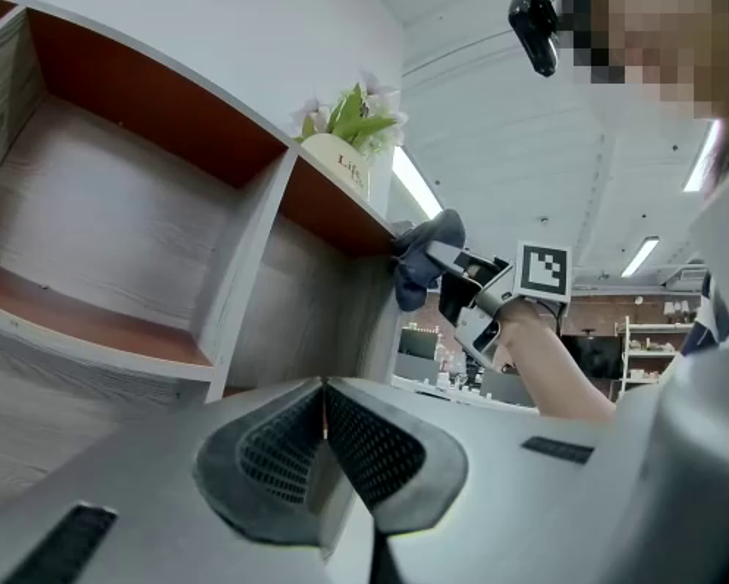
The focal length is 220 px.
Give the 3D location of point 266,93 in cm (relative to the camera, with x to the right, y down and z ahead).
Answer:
(-15.0, -33.1, 25.9)

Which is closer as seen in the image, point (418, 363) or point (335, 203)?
point (335, 203)

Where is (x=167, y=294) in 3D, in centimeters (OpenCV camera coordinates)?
(-22.4, 0.8, 19.6)

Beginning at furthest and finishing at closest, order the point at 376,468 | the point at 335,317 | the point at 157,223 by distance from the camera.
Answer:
the point at 335,317
the point at 157,223
the point at 376,468

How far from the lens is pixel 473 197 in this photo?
7.725 ft

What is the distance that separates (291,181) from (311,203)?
0.159ft

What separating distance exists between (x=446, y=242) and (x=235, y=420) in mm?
328

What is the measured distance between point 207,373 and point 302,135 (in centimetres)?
33.4

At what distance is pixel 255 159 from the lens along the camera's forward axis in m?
0.19

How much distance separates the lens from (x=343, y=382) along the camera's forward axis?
105 millimetres

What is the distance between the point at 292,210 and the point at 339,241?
0.11 metres

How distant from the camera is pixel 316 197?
0.835ft

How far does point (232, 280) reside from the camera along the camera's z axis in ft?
0.53

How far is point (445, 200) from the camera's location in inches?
99.07

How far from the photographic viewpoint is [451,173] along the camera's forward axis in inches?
81.77

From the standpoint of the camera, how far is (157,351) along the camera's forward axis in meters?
0.12

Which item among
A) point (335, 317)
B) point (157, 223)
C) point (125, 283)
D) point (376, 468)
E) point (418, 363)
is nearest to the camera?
point (376, 468)

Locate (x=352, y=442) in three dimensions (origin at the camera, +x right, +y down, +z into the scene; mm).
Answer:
(-3, 66, 89)

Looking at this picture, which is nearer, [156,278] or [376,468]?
[376,468]

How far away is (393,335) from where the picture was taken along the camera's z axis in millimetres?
349

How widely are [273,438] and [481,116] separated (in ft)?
7.09

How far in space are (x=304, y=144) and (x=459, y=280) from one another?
28.9 cm
